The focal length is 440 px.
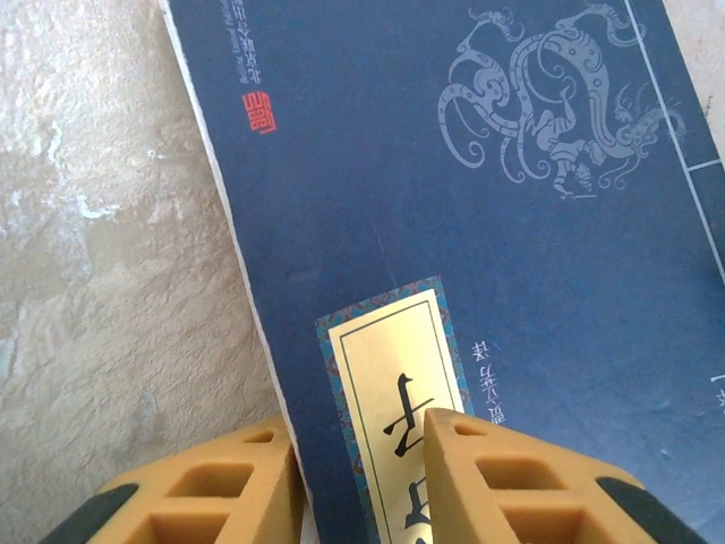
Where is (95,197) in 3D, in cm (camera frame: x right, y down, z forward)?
(-5.0, -1.4, 8.4)

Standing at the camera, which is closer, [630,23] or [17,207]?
[17,207]

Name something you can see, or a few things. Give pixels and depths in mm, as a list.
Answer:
- yellow label (397,374): 84 mm

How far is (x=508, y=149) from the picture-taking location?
101mm

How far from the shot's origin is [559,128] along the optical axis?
0.108m

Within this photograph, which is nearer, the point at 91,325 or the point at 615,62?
the point at 91,325

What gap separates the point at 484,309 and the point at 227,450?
58 millimetres

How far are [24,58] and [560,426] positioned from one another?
13.4cm

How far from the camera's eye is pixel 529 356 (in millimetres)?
100

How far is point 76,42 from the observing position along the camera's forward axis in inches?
3.34

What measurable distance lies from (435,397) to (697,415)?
0.077m

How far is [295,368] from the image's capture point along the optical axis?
7.5 cm

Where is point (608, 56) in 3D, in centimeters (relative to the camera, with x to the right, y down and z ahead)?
(6.6, -5.6, 11.4)

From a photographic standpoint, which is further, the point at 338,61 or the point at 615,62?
the point at 615,62

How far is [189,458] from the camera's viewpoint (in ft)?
0.236

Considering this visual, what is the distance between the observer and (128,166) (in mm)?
87

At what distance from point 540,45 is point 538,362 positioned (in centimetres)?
7.7

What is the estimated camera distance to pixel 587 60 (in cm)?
11.2
